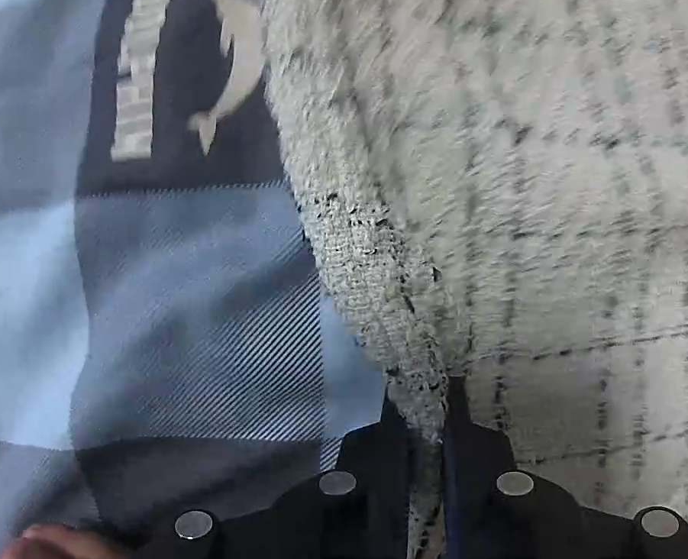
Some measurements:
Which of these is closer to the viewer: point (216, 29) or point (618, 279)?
Of point (618, 279) and point (216, 29), the one nearer the lens is point (618, 279).
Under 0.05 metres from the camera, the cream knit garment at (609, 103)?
nope
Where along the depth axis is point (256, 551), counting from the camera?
From the viewpoint of this photo, point (256, 551) is 0.066 metres away.
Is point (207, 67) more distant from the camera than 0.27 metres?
nope
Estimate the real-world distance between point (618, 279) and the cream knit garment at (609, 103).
The cream knit garment at (609, 103) lies at a distance from point (618, 279) of about 0.053 metres.
